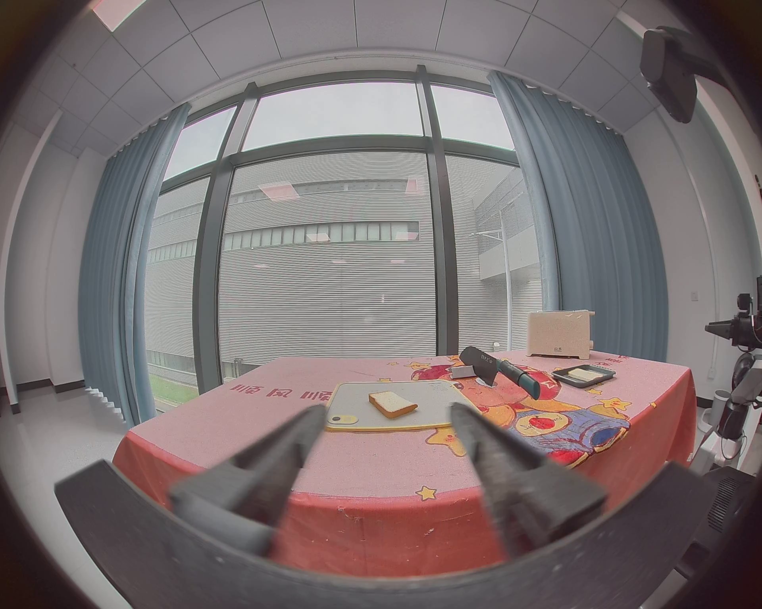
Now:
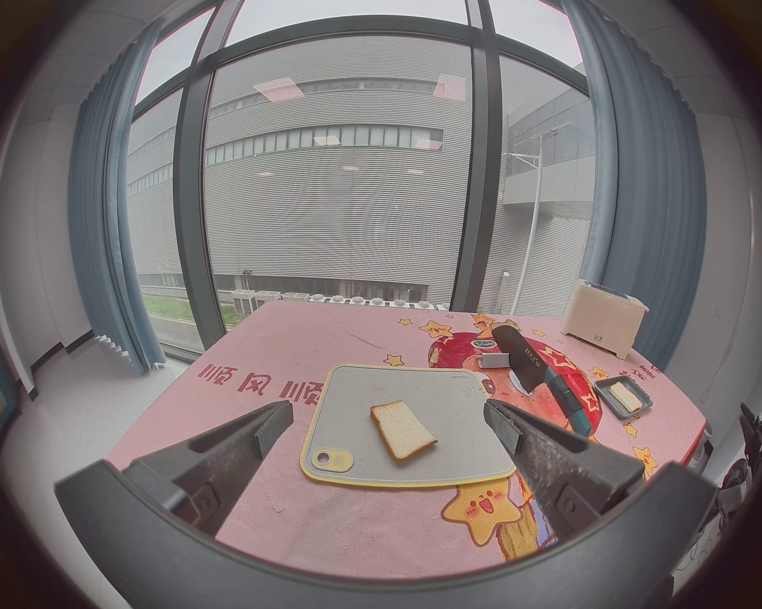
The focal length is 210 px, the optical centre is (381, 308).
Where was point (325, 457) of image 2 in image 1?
[338, 418]
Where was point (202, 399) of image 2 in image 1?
[236, 399]
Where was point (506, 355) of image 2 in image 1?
[470, 366]
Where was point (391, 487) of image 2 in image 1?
[386, 429]
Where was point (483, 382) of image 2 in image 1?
[454, 384]
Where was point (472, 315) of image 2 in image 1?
[448, 357]
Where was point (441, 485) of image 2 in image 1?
[423, 426]
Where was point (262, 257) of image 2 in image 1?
[270, 329]
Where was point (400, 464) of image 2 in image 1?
[391, 418]
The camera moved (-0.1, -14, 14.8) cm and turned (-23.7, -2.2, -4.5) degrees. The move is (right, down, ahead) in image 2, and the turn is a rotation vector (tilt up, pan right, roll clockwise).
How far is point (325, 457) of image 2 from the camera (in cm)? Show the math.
Same point in image 1: (338, 418)
Lens distortion: too large to triangulate
Estimated depth: about 20.6 cm
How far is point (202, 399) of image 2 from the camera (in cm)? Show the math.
Same point in image 1: (236, 399)
Lens distortion: too large to triangulate
Estimated depth: about 25.1 cm
